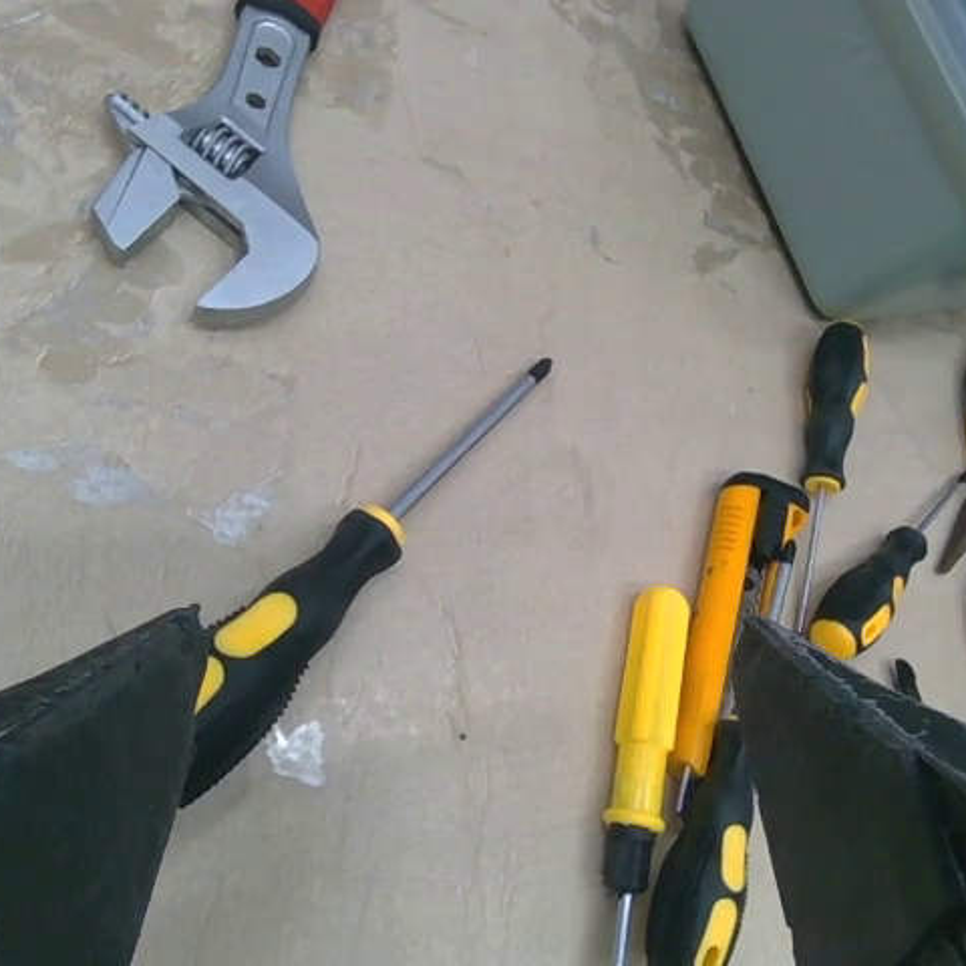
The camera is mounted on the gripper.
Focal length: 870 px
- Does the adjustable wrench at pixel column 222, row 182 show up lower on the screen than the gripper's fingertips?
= no
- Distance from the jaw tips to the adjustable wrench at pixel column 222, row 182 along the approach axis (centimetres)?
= 16.8
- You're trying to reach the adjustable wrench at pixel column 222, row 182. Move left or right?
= left
